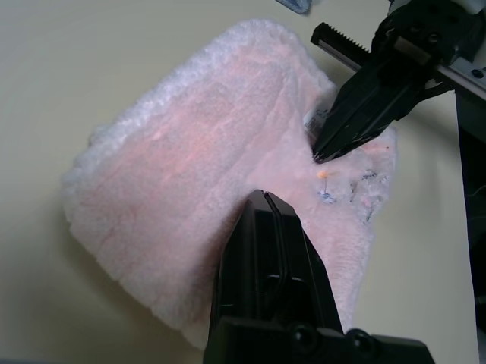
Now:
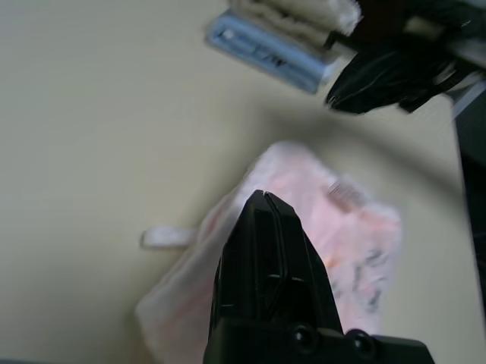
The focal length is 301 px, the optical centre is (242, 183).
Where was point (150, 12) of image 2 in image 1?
out of view
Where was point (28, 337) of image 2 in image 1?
out of view
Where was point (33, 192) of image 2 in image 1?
out of view
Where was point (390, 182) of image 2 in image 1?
hidden
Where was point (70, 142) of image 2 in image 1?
out of view
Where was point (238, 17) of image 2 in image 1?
out of view
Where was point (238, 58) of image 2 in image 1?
out of view
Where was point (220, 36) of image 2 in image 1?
out of view
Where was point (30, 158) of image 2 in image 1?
out of view
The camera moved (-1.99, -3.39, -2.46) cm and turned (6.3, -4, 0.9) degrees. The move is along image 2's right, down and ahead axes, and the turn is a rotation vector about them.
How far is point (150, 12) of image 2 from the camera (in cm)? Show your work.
In image 1: out of view, so can't triangulate
Depth ≈ 36.3 cm
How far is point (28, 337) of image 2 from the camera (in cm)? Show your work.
In image 1: out of view, so can't triangulate
Depth ≈ 14.6 cm
